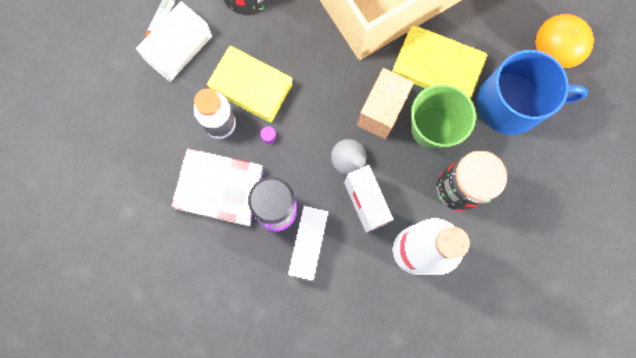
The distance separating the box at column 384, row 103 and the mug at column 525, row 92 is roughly 0.212 m.
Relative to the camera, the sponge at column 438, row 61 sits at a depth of 0.907 m.
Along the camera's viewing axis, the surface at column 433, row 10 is 0.910 m out.
